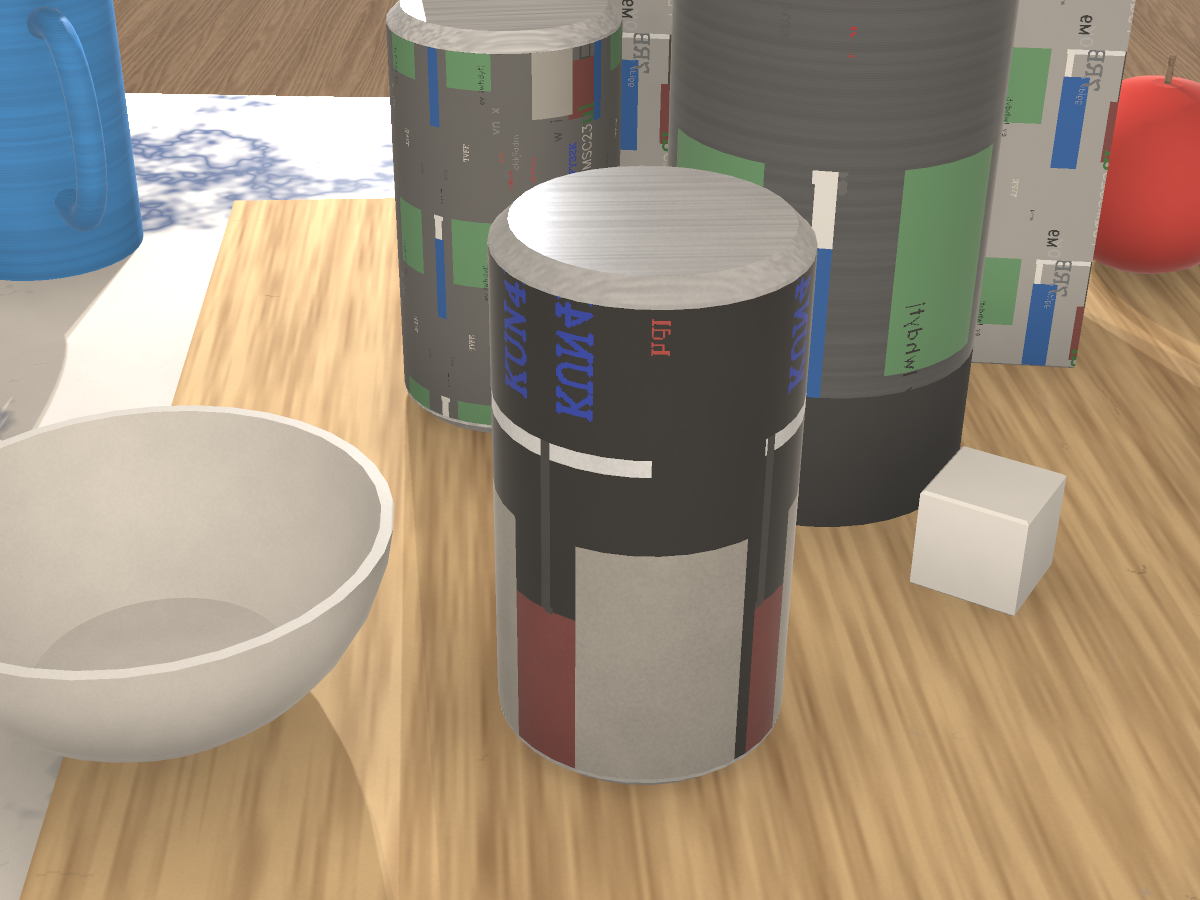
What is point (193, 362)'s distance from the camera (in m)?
0.554

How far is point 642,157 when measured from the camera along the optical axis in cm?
53.5

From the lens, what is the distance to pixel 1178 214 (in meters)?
0.584

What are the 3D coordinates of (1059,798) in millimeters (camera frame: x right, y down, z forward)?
(101, 76, 376)

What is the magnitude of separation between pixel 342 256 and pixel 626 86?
152 millimetres

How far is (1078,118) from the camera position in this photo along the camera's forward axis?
516mm

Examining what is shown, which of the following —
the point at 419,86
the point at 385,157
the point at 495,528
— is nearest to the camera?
the point at 495,528

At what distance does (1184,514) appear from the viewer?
47.9 centimetres

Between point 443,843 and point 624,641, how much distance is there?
5.8 centimetres

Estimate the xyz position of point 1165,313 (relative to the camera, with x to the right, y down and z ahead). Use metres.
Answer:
(0.195, -0.047, 0.594)

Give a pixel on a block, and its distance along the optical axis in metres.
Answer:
(987,529), 0.428 metres

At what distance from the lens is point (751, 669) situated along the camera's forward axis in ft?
1.212

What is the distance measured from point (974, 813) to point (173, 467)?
21.2 cm

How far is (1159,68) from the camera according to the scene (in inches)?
120.88

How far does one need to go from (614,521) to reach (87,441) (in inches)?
6.19

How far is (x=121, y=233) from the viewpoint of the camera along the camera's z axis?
627mm

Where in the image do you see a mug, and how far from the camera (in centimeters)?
(42, 146), 59.1 centimeters

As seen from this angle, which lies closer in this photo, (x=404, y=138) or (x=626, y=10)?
(x=404, y=138)

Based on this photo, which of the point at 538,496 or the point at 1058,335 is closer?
the point at 538,496
